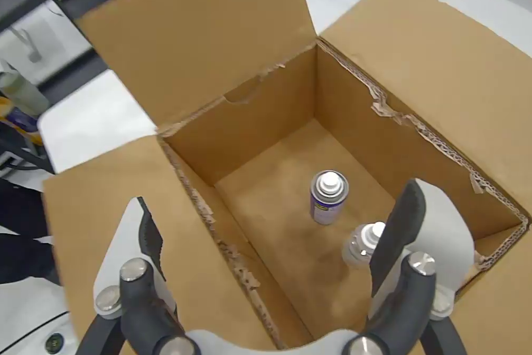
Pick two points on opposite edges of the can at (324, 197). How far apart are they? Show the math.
Physical size ≈ 4.3 cm
Edges: (310, 197), (346, 197)
Size in the image = 346 − 310 = 36 px
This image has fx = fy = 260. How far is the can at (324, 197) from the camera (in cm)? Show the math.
Depth = focal length × physical size / size in the image = 260 × 4.3 / 36 = 31.1 cm
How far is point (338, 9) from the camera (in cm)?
154.5
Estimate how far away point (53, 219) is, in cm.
23.7
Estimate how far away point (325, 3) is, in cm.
157.6
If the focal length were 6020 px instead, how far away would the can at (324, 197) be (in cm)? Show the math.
Depth = focal length × physical size / size in the image = 6020 × 4.3 / 36 = 719.1 cm
